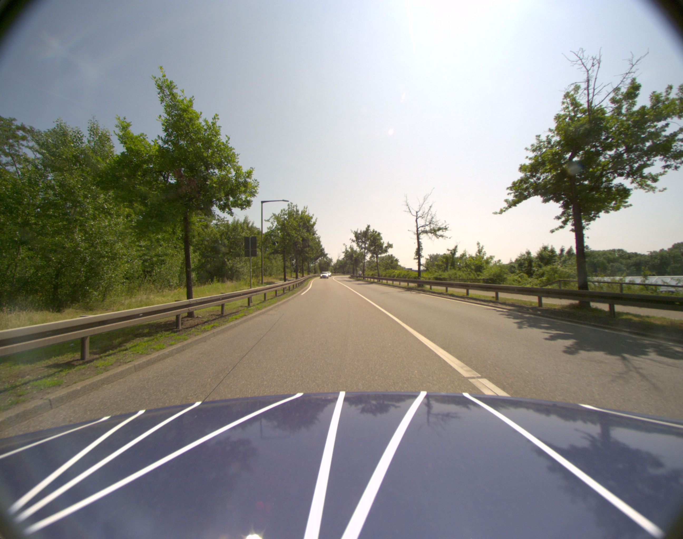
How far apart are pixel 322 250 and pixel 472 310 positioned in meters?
58.4

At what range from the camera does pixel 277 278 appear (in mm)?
36125

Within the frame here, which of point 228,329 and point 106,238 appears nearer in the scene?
point 228,329

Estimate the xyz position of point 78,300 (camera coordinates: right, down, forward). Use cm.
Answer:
(-1000, 107, 907)

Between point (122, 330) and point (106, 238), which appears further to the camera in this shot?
point (106, 238)

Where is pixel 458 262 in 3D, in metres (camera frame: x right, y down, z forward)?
(11.30, -0.92, 23.33)

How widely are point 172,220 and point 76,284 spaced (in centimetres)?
625

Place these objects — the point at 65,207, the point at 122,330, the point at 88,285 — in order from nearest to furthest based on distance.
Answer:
the point at 122,330 < the point at 65,207 < the point at 88,285

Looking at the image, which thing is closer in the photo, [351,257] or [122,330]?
[122,330]

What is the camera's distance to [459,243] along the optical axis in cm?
2622

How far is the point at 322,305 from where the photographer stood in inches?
455

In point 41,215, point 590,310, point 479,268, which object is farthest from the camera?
point 479,268

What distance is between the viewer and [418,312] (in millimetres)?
9221

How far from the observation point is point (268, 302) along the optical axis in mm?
11973

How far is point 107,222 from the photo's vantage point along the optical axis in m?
9.00

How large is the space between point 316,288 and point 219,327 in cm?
1576

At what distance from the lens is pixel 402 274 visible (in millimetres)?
32004

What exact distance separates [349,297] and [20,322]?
40.5ft

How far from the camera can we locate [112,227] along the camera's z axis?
8.98m

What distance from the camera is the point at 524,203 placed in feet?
34.1

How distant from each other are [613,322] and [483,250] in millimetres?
17829

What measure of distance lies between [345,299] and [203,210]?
894 cm

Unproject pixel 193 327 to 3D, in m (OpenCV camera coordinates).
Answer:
(-4.19, 1.54, 6.72)
